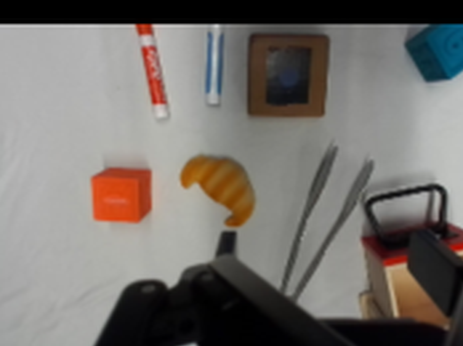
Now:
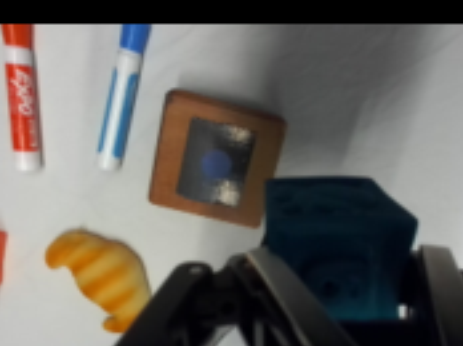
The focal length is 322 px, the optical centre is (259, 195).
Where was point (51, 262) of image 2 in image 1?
[185, 181]
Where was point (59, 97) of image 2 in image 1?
[174, 63]
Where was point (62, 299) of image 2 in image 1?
[194, 211]
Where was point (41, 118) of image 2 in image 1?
[164, 81]
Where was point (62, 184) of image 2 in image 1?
[183, 125]
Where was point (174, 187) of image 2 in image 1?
[264, 99]
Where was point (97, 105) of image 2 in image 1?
[198, 63]
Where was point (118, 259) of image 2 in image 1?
[229, 168]
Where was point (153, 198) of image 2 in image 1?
[251, 111]
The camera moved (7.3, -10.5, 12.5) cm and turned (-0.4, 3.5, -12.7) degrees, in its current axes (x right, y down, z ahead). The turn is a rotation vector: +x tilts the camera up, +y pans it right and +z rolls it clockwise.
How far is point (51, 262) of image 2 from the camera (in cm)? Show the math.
In image 1: (185, 181)
Lens distortion: small
With the camera's turn undone = (185, 181) rotated by (0.4, -3.5, 12.7) degrees = (169, 160)
Disparity in x = 169 - 51 = 118 px
Pixels from centre = 169 - 259 = -90 px
Depth = (focal length * move right - pixels from centre * move ahead) / disparity = (322 * 7.3 - (-90) * 12.5) / 118 = (2350.6 - (-1125)) / 118 = 3475.6 / 118 = 29.5 cm
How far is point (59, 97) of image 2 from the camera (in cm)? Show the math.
In image 1: (174, 63)
Lens distortion: small
With the camera's turn undone = (174, 63) rotated by (0.4, -3.5, 12.7) degrees = (185, 40)
Disparity in x = 185 - 59 = 126 px
Pixels from centre = 185 - 259 = -74 px
Depth = (focal length * move right - pixels from centre * move ahead) / disparity = (322 * 7.3 - (-74) * 12.5) / 126 = (2350.6 - (-925)) / 126 = 3275.6 / 126 = 26.0 cm
